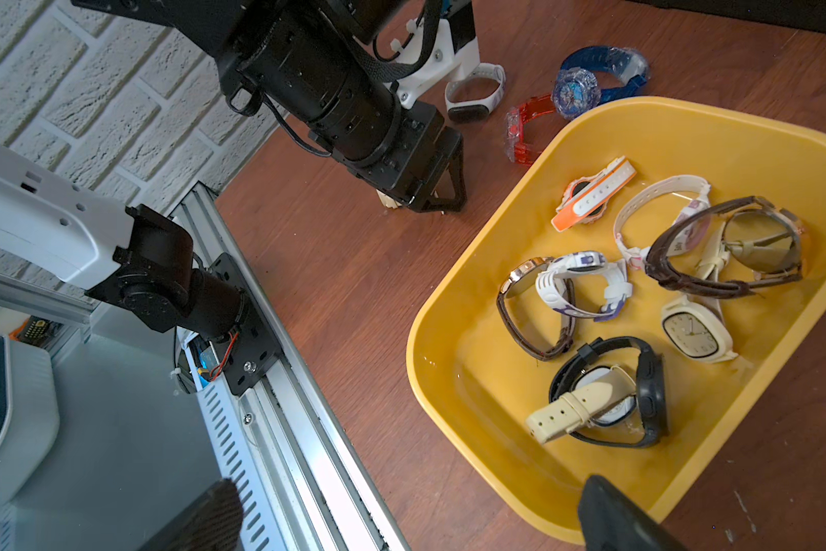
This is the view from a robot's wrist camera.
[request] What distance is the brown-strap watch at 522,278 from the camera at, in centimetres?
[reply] 25.9
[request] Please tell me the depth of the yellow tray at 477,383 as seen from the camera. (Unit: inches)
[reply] 10.7
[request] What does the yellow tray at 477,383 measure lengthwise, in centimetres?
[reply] 24.1
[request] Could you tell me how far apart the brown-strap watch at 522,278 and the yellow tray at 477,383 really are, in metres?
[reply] 0.083
